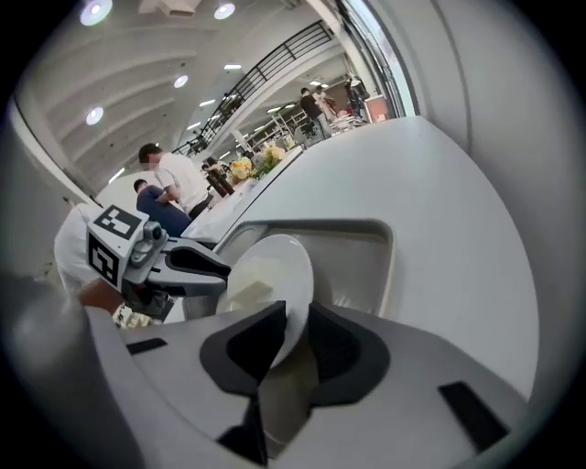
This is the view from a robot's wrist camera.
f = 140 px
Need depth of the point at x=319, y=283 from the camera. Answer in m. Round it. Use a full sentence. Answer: The camera sees the point at x=319, y=283 at a depth of 0.12 m.
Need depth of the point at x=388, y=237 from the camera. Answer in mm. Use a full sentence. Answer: The depth of the point at x=388, y=237 is 103 mm.
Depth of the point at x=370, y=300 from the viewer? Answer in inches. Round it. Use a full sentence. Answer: The estimated depth of the point at x=370, y=300 from the camera is 3 in.
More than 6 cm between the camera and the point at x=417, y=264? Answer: yes
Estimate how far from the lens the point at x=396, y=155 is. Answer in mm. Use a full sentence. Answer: The point at x=396, y=155 lies at roughly 218 mm from the camera.
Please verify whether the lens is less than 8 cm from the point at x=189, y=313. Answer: no
